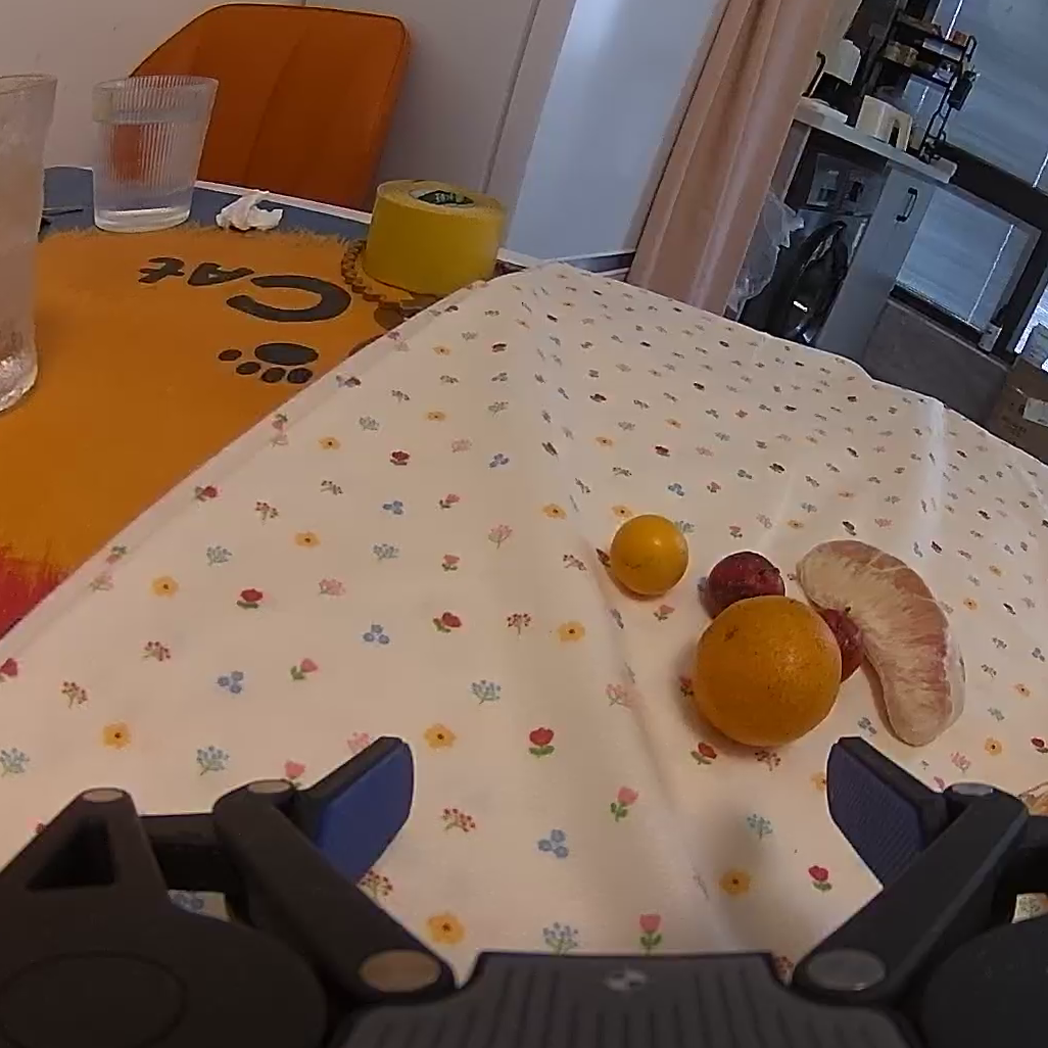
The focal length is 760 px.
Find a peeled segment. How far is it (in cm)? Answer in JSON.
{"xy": [900, 620], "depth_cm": 25.5}
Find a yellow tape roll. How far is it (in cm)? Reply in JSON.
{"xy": [435, 238], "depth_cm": 38.2}
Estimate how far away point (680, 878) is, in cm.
16.6
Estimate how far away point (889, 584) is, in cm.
26.6
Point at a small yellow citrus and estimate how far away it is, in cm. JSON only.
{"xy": [651, 552], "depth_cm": 23.8}
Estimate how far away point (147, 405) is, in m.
0.249
